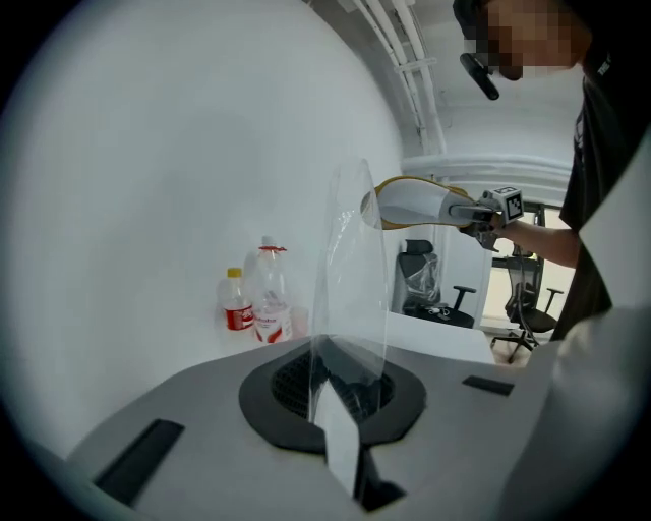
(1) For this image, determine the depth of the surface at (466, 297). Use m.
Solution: Approx. 1.569 meters.
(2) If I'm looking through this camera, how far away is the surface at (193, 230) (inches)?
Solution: Approx. 9.2 inches.
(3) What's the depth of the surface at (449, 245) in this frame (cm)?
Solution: Approx. 168.8 centimeters.
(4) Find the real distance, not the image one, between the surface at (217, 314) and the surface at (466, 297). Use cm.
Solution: Approx. 245.9 centimeters.
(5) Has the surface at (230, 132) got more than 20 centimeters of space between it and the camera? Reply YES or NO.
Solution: YES.
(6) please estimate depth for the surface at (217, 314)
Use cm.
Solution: Approx. 27.7 centimeters.
